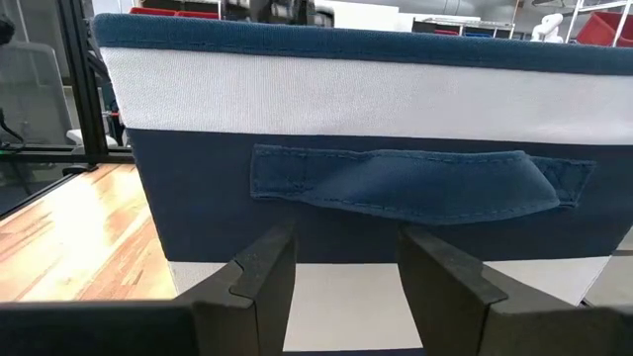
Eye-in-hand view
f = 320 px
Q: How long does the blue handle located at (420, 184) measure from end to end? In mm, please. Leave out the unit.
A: 122
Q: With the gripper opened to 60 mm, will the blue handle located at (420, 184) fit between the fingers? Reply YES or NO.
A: YES.
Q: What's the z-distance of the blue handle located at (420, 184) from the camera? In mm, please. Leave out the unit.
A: 108
